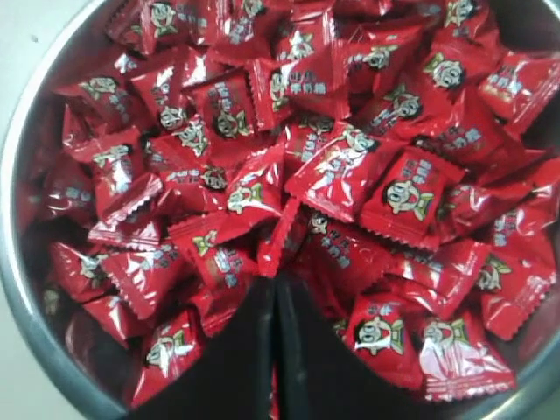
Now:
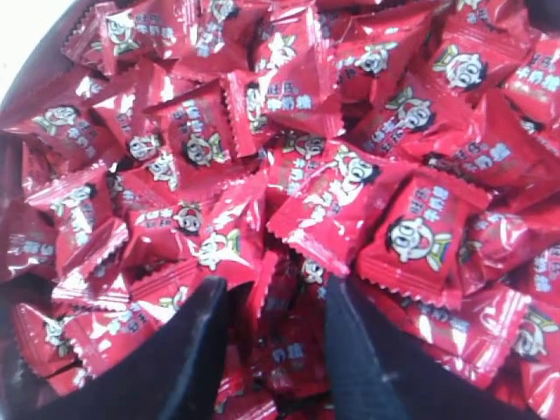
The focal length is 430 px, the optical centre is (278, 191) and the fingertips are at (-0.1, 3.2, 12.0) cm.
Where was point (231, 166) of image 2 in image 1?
[253, 139]
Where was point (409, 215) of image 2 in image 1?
[401, 178]
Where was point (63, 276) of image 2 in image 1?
[102, 218]
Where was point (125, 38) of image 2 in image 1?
[166, 23]
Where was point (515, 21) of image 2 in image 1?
[489, 38]
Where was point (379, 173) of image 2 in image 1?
[379, 145]
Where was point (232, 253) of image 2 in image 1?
[255, 200]
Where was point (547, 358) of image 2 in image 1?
[501, 292]
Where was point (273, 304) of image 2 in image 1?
[289, 245]
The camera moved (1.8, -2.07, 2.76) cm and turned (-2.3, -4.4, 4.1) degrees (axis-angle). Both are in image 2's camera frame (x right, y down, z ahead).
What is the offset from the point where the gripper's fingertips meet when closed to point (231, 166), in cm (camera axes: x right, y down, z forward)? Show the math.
In image 1: (253, 139)
Lens distortion: small
Without the rotation = (253, 139) rotated by (2.3, 4.4, -4.1) degrees = (282, 122)
Disparity in x = 282 - 231 = 51 px
Pixels from centre = 282 - 278 = 4 px
Depth = (focal length * move right - pixels from centre * move ahead) / disparity = (430 * 1.8 - 4 * 2.76) / 51 = (774 - 11.04) / 51 = 762.96 / 51 = 15.0 cm
Right of the camera = (x - centre x) * depth / focal length = (231 - 278) * 15.0 / 430 = -1.6 cm
Down from the camera = (y - centre y) * depth / focal length = (166 - 191) * 15.0 / 430 = -0.9 cm
From the fingertips = (right, down, depth) - fingertips = (-1.6, -0.9, 15.0) - (-0.1, 3.2, 12.0) = (-1.5, -4.1, 3.0) cm
If I closed now, would that point be between the fingertips? no
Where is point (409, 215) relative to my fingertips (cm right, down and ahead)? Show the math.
In image 1: (401, 178)
Lens distortion: small
Without the rotation = (401, 178) rotated by (2.3, 4.4, -4.1) degrees = (436, 150)
Disparity in y = 150 - 215 = -65 px
Pixels from centre = 150 - 191 = -41 px
Depth = (focal length * move down - pixels from centre * move ahead) / disparity = (430 * (-2.07) - (-41) * 2.76) / (-65) = (-890.1 - (-113.16)) / (-65) = -776.94 / (-65) = 12.0 cm
Right of the camera = (x - centre x) * depth / focal length = (409 - 278) * 12.0 / 430 = 3.7 cm
Down from the camera = (y - centre y) * depth / focal length = (215 - 191) * 12.0 / 430 = 0.7 cm
From the fingertips = (right, down, depth) - fingertips = (3.7, 0.7, 12.0) - (-0.1, 3.2, 12.0) = (3.8, -2.5, 0.0) cm
If I closed now, would that point be between the fingertips? no
